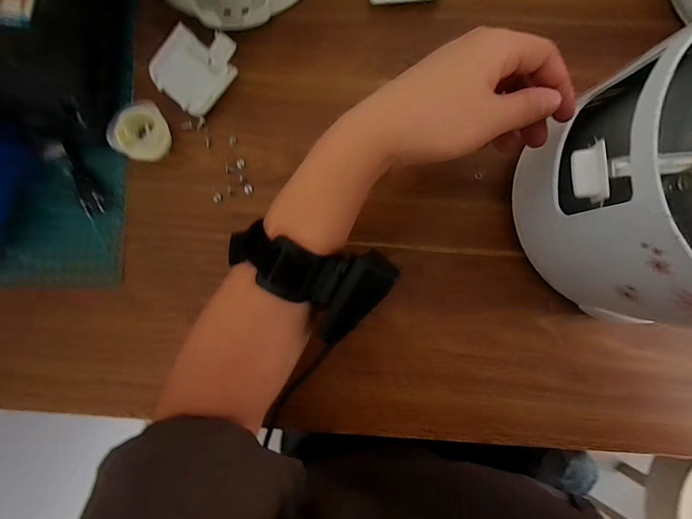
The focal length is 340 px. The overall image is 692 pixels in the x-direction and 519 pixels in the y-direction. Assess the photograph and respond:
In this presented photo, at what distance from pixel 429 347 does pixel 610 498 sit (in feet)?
3.625

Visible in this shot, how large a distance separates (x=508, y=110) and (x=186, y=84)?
29.7cm

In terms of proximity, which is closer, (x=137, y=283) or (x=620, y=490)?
(x=137, y=283)

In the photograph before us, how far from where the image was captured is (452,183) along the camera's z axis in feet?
1.087

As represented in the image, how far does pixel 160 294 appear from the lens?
0.337 m

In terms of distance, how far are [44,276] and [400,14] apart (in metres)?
0.428

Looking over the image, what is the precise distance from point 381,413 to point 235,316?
0.565 feet

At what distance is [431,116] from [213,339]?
7.70 inches

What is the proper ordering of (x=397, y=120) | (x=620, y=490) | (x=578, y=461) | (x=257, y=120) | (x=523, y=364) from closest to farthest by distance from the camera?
(x=397, y=120)
(x=523, y=364)
(x=257, y=120)
(x=578, y=461)
(x=620, y=490)

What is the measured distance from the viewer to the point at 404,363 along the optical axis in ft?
1.046

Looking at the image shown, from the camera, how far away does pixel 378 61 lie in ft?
1.158

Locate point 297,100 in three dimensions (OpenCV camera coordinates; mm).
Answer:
(-49, -161, 349)

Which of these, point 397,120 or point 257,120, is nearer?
point 397,120

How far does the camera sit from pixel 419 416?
0.314 m

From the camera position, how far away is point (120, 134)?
316 mm

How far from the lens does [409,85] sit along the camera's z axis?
0.190 m

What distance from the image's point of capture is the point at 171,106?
0.340 metres

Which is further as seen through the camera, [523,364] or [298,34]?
[298,34]

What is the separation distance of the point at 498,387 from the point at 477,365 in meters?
0.026

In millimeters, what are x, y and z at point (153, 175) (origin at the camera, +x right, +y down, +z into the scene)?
(-180, -79, 321)

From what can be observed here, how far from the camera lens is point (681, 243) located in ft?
0.569

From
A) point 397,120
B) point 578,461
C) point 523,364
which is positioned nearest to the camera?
point 397,120

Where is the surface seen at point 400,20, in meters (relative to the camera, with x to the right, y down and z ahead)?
(0.056, -0.244, 0.350)
